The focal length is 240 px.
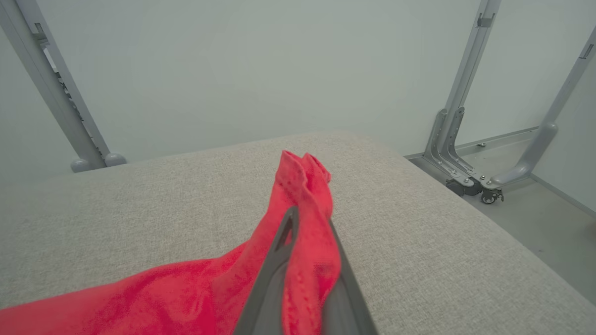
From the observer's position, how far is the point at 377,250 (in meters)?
0.18

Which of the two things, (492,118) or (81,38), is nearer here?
(81,38)

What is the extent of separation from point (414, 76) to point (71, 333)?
86.8 centimetres

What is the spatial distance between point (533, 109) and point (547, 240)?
64.1 cm

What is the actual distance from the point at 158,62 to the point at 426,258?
587 mm

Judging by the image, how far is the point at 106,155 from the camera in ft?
1.88

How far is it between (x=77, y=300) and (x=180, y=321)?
0.07 metres

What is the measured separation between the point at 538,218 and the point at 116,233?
41.09 inches

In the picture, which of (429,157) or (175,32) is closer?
(175,32)

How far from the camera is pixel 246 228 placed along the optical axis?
0.20 m

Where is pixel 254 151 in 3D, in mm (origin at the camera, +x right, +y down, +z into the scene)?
(-57, -20, 325)

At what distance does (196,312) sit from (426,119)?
930 millimetres

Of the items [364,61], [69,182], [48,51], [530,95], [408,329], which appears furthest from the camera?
[530,95]

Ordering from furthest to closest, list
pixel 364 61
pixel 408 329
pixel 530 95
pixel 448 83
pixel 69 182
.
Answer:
1. pixel 530 95
2. pixel 448 83
3. pixel 364 61
4. pixel 69 182
5. pixel 408 329

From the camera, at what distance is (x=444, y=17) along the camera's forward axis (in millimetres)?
684

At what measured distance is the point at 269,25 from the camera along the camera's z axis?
556 mm

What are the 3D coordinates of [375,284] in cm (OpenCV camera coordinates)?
(5.1, 7.8, 15.4)

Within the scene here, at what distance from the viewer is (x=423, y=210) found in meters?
0.22

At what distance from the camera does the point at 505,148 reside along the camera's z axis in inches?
41.86

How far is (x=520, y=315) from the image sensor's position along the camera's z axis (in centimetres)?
13.5

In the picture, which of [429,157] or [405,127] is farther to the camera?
[429,157]

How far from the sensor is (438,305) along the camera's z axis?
0.461 ft

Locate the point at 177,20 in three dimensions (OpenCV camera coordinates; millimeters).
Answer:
(-233, -285, 495)
